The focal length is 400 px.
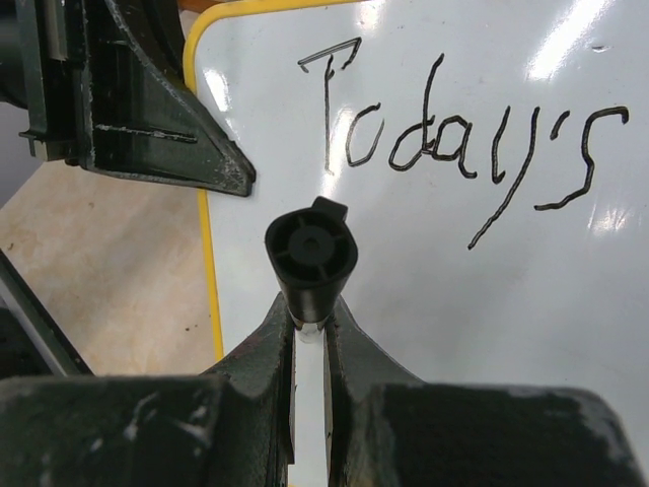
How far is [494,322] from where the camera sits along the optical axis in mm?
173

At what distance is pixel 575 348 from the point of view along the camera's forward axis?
0.16 metres

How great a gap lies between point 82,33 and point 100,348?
30.0cm

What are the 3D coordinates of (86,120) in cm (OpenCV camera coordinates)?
(-11.4, -6.1, 18.8)

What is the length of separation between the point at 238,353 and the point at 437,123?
120mm

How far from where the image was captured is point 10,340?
1.329 ft

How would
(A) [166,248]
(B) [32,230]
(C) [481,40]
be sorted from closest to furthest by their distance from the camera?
(C) [481,40], (A) [166,248], (B) [32,230]

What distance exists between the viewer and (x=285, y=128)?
18.4 centimetres

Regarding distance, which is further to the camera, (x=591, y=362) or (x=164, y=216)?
(x=164, y=216)

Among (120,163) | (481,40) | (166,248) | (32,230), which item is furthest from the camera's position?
(32,230)

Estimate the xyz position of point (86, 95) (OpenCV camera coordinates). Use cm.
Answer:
(-11.1, -7.1, 18.4)

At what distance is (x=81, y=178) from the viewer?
498mm

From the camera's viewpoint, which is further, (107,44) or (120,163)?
(120,163)

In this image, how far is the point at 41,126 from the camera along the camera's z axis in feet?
0.60

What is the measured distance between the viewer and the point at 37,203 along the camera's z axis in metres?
0.51

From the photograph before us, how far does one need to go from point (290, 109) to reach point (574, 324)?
15.2 centimetres

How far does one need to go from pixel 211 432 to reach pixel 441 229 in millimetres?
150

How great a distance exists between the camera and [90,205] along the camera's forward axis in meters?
0.47

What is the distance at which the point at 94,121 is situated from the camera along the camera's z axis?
7.36 inches

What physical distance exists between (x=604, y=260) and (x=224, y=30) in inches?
7.39

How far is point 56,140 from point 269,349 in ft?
0.54

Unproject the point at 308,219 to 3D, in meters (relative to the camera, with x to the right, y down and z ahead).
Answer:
(-0.003, -0.005, 0.071)

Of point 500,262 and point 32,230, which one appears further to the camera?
point 32,230
